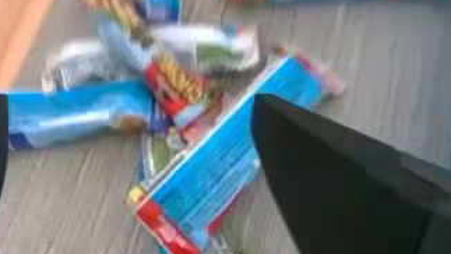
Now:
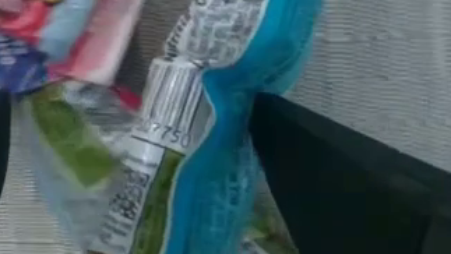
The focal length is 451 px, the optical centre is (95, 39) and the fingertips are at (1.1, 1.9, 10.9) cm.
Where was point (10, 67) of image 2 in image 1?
[156, 119]
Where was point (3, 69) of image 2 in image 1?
[153, 119]
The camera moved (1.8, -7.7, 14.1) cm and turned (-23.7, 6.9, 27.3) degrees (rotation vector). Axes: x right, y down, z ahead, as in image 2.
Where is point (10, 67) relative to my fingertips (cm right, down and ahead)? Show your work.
Same point in image 1: (156, 119)
Lens distortion: small
Corrected for the turn = (156, 119) rotated by (23.7, -6.9, -27.3) degrees = (89, -88)
Shift in y = -88 - 67 = -155 px
Pixels from centre = -88 - 39 = -127 px
Depth = (focal length · move down - pixels from centre · move ahead) / shift = (451 · (-7.7) - (-127) · 14.1) / (-155) = (-3472.7 - (-1790.7)) / (-155) = -1682 / (-155) = 10.9 cm
Right of the camera = (x - centre x) · depth / focal length = (10 - 95) · 10.9 / 451 = -2.1 cm
Down from the camera = (y - centre y) · depth / focal length = (67 - 39) · 10.9 / 451 = 0.7 cm
From the fingertips = (right, down, depth) - fingertips = (-2.1, 0.7, 10.9) - (1.1, 1.9, 10.9) = (-3.2, -1.2, 0.0) cm
Would the fingertips close on that exact spot? maybe
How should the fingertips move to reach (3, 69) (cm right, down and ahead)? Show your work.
Same point in image 1: (153, 119)
Lens distortion: small
Corrected for the turn = (153, 119) rotated by (23.7, -6.9, -27.3) degrees = (86, -87)
Shift in y = -87 - 69 = -156 px
Pixels from centre = -87 - 39 = -126 px
Depth = (focal length · move down - pixels from centre · move ahead) / shift = (451 · (-7.7) - (-126) · 14.1) / (-156) = (-3472.7 - (-1776.6)) / (-156) = -1696.1 / (-156) = 10.9 cm
Right of the camera = (x - centre x) · depth / focal length = (3 - 95) · 10.9 / 451 = -2.2 cm
Down from the camera = (y - centre y) · depth / focal length = (69 - 39) · 10.9 / 451 = 0.7 cm
From the fingertips = (right, down, depth) - fingertips = (-2.2, 0.7, 10.9) - (1.1, 1.9, 10.9) = (-3.3, -1.2, 0.0) cm
Would the fingertips close on that exact spot? maybe
